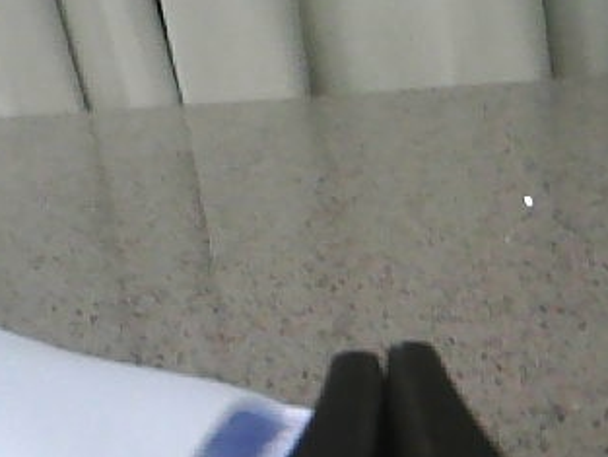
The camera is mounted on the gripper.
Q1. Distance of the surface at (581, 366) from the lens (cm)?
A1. Approximately 30.6 cm

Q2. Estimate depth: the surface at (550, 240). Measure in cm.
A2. Approximately 39.4 cm

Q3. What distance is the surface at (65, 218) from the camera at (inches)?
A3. Approximately 20.0 in

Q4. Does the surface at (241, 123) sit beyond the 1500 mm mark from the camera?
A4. No

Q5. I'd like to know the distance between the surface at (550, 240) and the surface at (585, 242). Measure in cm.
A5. Approximately 1.5 cm

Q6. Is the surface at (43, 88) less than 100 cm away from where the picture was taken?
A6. Yes

